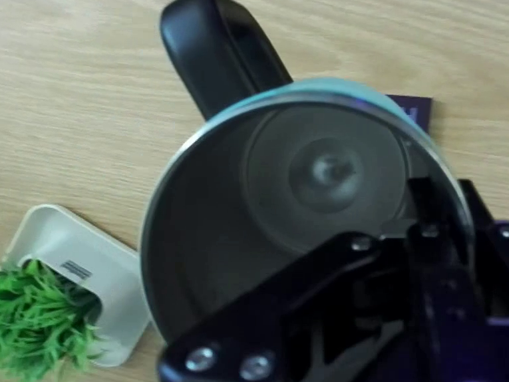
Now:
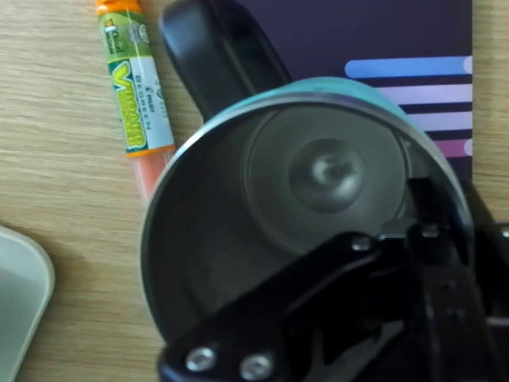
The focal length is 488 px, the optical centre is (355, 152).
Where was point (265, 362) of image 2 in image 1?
on the gripper
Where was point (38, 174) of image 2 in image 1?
hidden
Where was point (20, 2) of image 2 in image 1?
[167, 131]
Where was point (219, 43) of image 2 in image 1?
moved
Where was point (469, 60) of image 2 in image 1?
hidden
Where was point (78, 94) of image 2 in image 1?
hidden
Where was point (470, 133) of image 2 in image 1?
hidden
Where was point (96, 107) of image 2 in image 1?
hidden
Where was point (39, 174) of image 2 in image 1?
hidden
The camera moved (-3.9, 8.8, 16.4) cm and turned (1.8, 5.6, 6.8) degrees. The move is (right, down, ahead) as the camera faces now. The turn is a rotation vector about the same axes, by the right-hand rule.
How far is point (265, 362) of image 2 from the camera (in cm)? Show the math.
Same point in image 1: it moves with the camera, so can't triangulate
Depth by eye ~ 8.6 cm
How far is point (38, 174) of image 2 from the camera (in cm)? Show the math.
Same point in image 1: hidden, so can't triangulate
Depth by eye ~ 24.9 cm
